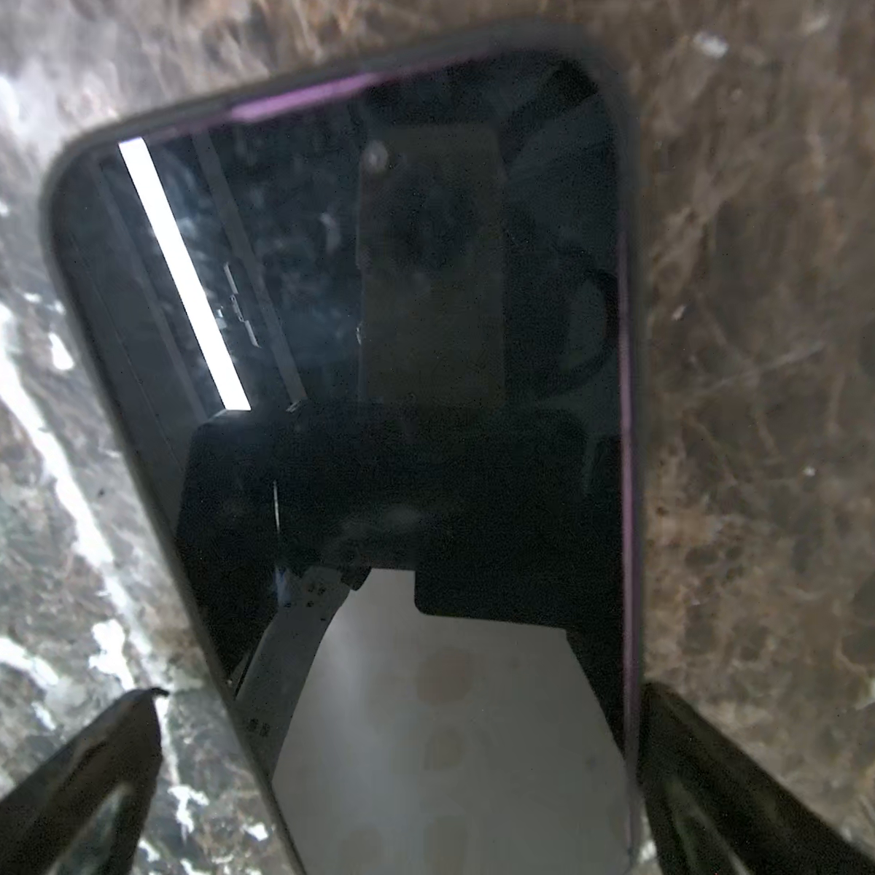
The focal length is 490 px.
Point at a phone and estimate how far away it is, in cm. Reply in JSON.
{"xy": [344, 250], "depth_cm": 7.2}
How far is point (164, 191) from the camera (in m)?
0.070
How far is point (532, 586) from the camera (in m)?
0.091
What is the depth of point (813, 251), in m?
0.070
